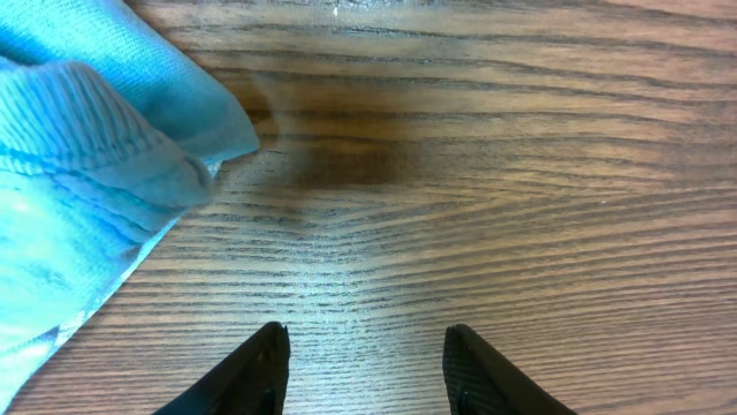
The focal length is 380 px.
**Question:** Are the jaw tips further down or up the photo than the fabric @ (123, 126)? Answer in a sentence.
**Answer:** In the photo, the jaw tips appear further down.

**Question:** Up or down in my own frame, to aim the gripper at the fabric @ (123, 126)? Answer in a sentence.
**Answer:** The gripper should go up.

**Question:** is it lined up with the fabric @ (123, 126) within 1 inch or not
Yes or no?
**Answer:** no

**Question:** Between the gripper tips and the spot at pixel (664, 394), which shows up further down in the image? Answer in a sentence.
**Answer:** The spot at pixel (664, 394) is further down in the image.

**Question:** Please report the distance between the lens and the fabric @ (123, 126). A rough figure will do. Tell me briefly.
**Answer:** About 3 inches.

